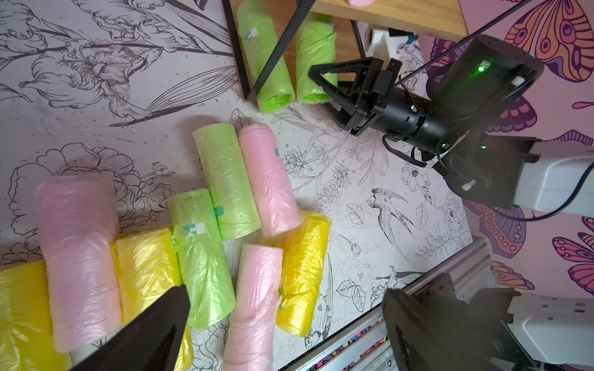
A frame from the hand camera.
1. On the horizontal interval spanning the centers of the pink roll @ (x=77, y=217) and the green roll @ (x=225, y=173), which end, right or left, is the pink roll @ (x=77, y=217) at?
Left
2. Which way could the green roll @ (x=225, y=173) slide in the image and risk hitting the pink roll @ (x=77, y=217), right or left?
Left
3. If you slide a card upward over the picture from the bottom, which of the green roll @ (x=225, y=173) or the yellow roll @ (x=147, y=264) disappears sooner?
The yellow roll
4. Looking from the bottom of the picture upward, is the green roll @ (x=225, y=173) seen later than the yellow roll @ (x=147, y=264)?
Yes
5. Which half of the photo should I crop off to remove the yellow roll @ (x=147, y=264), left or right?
Left
